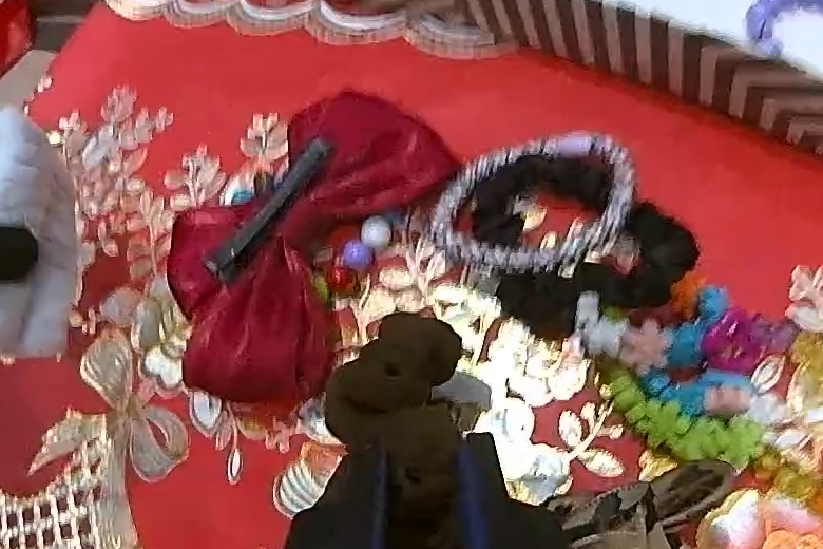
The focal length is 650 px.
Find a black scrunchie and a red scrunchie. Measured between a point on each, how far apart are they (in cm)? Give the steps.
Black scrunchie: at (540, 298), depth: about 17.6 cm
Red scrunchie: at (259, 341), depth: about 18.1 cm
Offset across the image: about 7.9 cm
Depth offset = 18.1 - 17.6 = 0.5 cm
Total distance = sqrt(offset across the image^2 + depth offset^2) = sqrt(7.9^2 + 0.5^2) = 7.9 cm
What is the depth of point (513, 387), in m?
0.181
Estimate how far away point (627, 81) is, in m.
0.212
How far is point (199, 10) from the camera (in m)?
0.306
